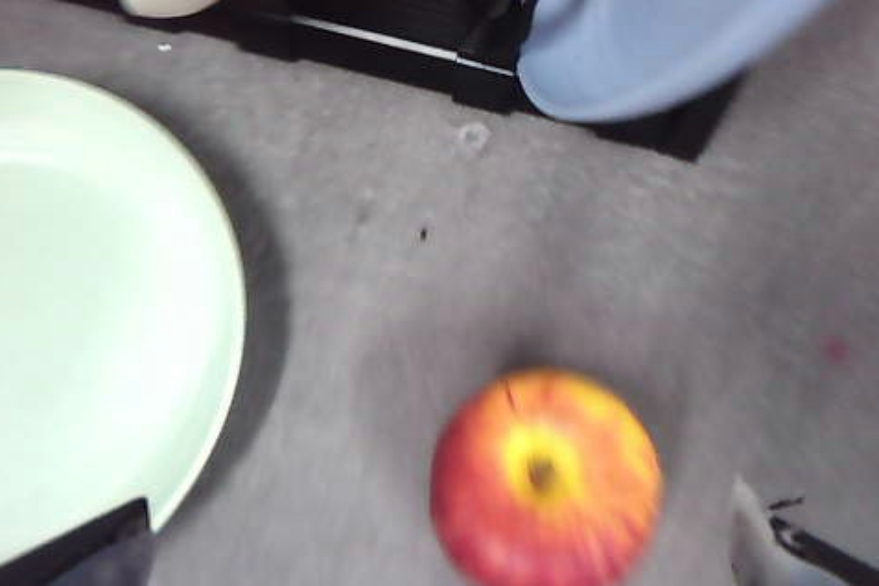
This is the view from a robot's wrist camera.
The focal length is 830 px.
- Looking at the image, how far left or right of the fingertips is the plate at <50, 282>?
- 151 millimetres to the left
- Tell me how far the end effector's fingertips are from the apple at <544, 498>.
- 110 millimetres
- What's the approach distance from the fingertips to the plate at <50, 282>?
- 190 millimetres
